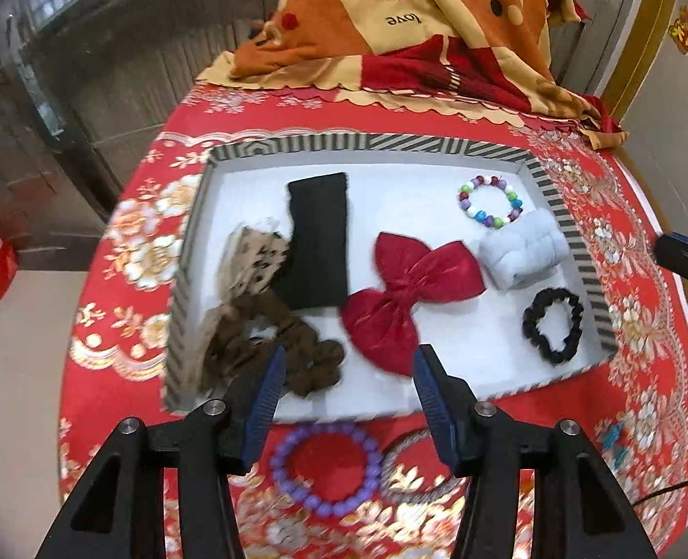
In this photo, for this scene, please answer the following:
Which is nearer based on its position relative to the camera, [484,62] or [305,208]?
[305,208]

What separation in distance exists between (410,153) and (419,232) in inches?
3.43

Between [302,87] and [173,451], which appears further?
[302,87]

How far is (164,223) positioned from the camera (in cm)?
24.7

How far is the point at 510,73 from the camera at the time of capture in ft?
1.138

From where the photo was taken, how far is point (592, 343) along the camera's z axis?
0.189 m

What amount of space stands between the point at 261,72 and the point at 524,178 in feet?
1.279

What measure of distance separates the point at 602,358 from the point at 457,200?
19.7cm

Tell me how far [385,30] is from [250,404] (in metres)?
0.509

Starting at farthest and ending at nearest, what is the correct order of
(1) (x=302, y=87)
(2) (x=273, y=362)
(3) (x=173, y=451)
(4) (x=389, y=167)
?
(1) (x=302, y=87) → (4) (x=389, y=167) → (2) (x=273, y=362) → (3) (x=173, y=451)

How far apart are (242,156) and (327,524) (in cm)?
30.6

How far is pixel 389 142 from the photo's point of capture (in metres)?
0.258

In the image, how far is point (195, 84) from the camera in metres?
0.357

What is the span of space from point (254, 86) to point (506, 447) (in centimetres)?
46.9

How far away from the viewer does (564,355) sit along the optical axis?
0.187 meters

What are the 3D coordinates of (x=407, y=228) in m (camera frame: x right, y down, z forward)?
(0.053, -0.043, 0.245)

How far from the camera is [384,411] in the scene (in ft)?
0.595

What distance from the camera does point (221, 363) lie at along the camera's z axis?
0.168 meters

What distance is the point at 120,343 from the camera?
19.3 centimetres

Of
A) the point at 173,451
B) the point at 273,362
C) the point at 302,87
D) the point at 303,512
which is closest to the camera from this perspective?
the point at 173,451

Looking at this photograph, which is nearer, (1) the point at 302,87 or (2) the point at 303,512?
(2) the point at 303,512

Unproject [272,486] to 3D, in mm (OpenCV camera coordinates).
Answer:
(-47, 134, 158)

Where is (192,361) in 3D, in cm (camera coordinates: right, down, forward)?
(-9.1, 4.9, 16.0)
